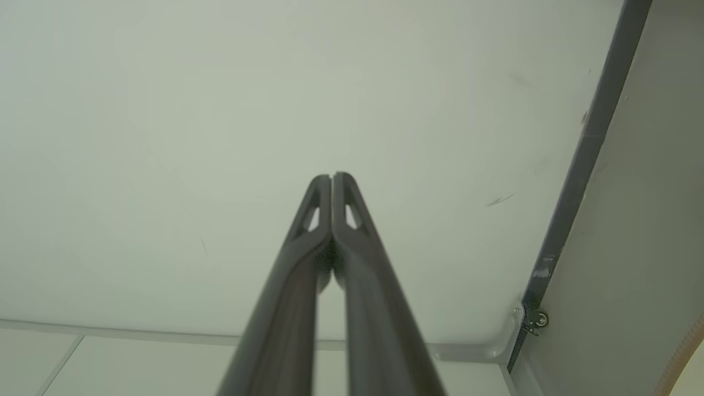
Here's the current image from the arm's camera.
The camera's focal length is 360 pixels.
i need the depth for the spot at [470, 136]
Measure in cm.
71.2 centimetres

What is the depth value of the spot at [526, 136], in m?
0.721 metres

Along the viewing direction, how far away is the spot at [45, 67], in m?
0.610 metres

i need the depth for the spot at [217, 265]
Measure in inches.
31.3 inches

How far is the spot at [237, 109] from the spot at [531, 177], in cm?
58.9 centimetres

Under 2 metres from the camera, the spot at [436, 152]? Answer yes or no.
yes

